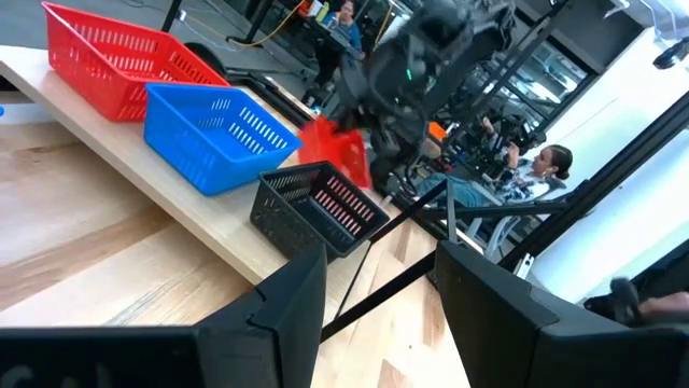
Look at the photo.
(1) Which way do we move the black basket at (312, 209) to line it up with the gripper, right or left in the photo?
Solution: right
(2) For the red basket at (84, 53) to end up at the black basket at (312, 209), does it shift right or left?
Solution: right
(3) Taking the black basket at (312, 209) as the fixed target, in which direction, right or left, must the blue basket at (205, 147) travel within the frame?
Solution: right
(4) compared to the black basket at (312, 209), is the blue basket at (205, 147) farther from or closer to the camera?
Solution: closer
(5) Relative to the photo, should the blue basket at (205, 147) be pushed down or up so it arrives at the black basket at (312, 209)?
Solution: down
